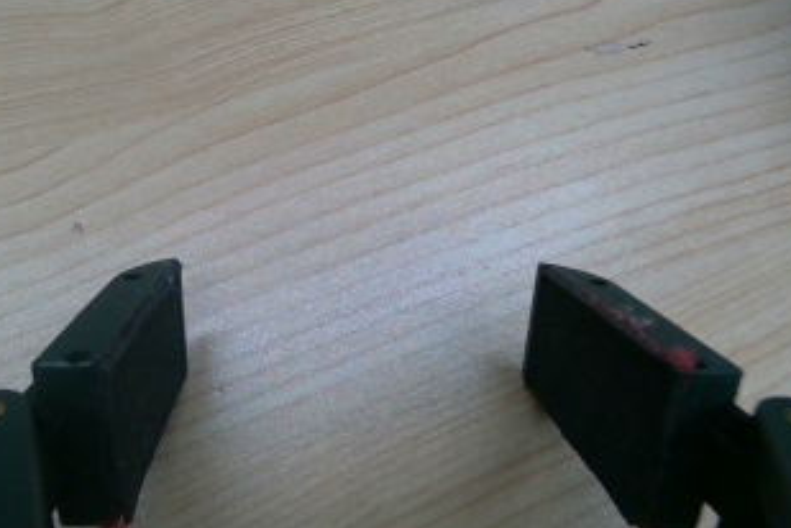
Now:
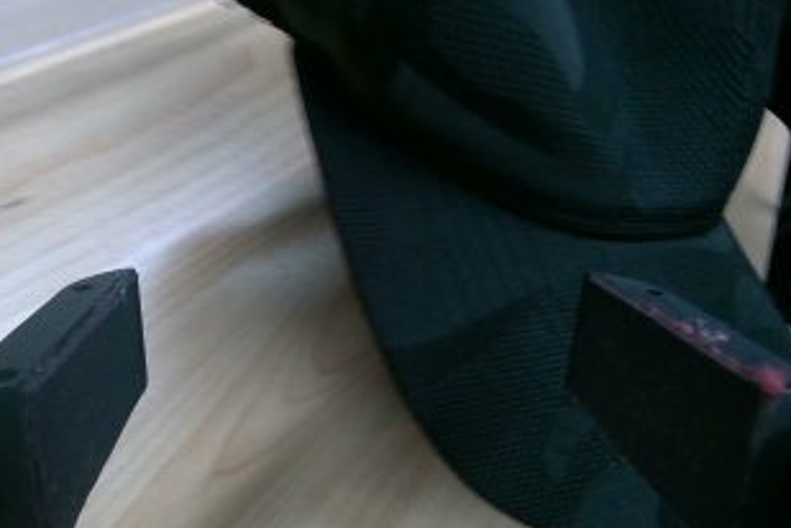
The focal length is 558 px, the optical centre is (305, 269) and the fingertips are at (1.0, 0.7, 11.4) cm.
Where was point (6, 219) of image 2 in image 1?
[631, 58]
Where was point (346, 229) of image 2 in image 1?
out of view
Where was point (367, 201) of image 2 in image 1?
out of view
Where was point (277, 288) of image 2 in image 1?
out of view
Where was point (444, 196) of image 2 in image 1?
out of view
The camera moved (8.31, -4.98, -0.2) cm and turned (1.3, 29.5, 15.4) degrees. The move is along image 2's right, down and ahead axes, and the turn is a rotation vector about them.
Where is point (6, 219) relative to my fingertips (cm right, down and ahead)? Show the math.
Match in image 1: (631, 58)
Lens distortion: small
Corrected for the turn = (631, 58) rotated by (-1.3, -29.5, -15.4) degrees = (259, 63)
Parallax in x = 259 - 6 = 253 px
Pixels from centre = 259 - 305 = -46 px
Depth = (focal length * move right - pixels from centre * move ahead) / parallax = (558 * 8.31 - (-46) * (-0.2)) / 253 = (4636.98 - 9.2) / 253 = 4627.78 / 253 = 18.3 cm
Right of the camera = (x - centre x) * depth / focal length = (6 - 305) * 18.3 / 558 = -9.8 cm
Down from the camera = (y - centre y) * depth / focal length = (219 - 269) * 18.3 / 558 = -1.6 cm
From the fingertips = (right, down, depth) - fingertips = (-9.8, -1.6, 18.3) - (1.0, 0.7, 11.4) = (-10.8, -2.3, 6.9) cm
Between the fingers? no
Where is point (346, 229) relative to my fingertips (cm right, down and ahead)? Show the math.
Match in image 1: out of view, so can't triangulate
Estimated depth ≈ 15.5 cm
Right of the camera = (x - centre x) * depth / focal length = (346 - 305) * 15.5 / 558 = 1.1 cm
Down from the camera = (y - centre y) * depth / focal length = (229 - 269) * 15.5 / 558 = -1.1 cm
From the fingertips = (right, down, depth) - fingertips = (1.1, -1.1, 15.5) - (1.0, 0.7, 11.4) = (0.1, -1.8, 4.1) cm
Between the fingers? no
